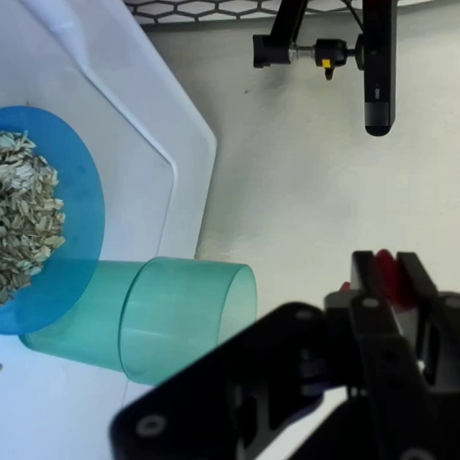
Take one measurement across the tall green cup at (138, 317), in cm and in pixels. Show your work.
Real size ≈ 7.0 cm
Opposite edges: (134, 380), (142, 262)
Size in the image = √((142 − 134)² + (380 − 262)²) = 118 px
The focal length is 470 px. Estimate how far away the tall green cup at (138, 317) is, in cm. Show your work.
Depth = focal length × real size / size in the image = 470 × 7.0 / 118 = 27.9 cm
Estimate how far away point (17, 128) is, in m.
0.256
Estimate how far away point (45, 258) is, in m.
0.289
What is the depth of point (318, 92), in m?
0.688
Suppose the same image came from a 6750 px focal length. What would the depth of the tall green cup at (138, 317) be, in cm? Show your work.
Depth = focal length × real size / size in the image = 6750 × 7.0 / 118 = 400.4 cm
